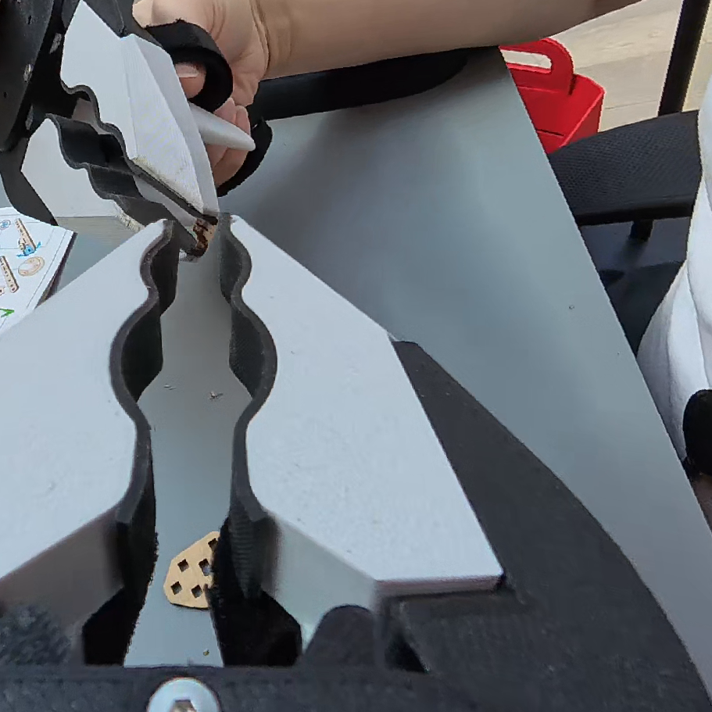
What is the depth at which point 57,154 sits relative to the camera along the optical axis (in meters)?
0.184

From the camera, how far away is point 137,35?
16.5 cm

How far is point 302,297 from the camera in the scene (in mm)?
106

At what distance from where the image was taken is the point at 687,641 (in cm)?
21.3

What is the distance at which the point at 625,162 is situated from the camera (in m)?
0.481

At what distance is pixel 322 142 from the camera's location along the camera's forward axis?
0.349 metres

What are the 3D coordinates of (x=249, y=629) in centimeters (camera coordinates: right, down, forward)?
(-3.7, 8.6, 21.2)

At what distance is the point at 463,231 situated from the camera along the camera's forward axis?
305 millimetres

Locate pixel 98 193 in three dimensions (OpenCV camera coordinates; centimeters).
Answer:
(-7.4, -4.7, 16.5)

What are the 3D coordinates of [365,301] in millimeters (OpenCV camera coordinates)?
(1, -26, 285)

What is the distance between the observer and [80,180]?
0.563 feet

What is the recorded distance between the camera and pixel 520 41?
1.269 feet
